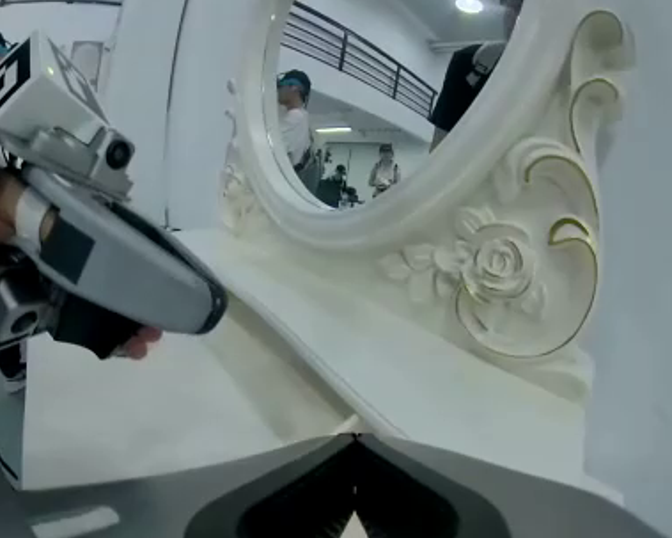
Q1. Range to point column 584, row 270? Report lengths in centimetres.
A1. 15.7

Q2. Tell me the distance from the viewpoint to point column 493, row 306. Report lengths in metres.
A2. 0.213

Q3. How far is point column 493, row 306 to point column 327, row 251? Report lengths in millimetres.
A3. 214

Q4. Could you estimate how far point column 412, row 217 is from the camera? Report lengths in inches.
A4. 10.1

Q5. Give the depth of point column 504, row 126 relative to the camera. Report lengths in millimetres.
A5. 183

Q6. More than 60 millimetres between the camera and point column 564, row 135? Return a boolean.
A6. true

